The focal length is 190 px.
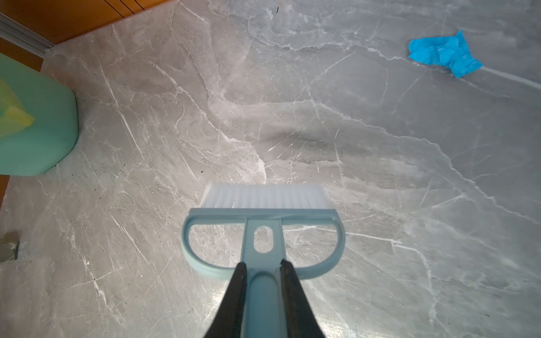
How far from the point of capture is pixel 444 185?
19.1 centimetres

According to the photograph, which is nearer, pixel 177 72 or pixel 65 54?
pixel 177 72

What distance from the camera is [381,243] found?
200 mm

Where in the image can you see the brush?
[263,198]

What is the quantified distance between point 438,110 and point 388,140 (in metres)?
0.056

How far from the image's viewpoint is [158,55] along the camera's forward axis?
0.386 metres

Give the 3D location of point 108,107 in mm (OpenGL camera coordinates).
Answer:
(-338, 113, -413)

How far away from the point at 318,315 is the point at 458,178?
0.195 m

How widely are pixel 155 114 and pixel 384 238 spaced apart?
0.400m

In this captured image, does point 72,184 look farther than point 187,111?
Yes

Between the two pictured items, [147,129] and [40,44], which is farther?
[40,44]

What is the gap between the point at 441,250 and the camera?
0.598ft

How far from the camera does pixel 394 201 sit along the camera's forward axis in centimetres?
20.3

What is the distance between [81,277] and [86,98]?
0.367 meters

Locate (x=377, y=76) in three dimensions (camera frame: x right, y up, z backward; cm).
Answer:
(13.9, 9.9, -23.3)

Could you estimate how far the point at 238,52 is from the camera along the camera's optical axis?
0.316m

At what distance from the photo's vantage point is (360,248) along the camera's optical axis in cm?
20.6

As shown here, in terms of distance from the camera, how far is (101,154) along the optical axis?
0.391 m
